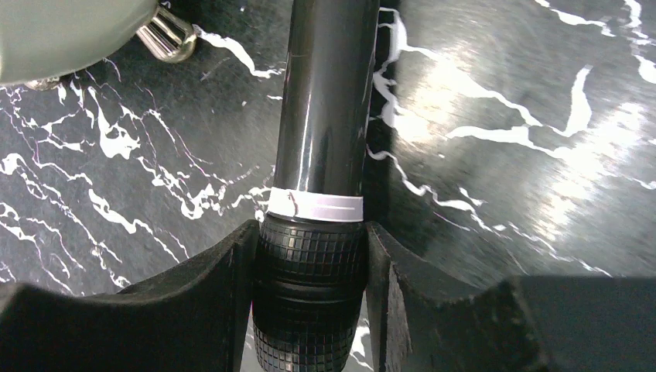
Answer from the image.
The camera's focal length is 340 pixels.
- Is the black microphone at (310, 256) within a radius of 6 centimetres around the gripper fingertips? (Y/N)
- Y
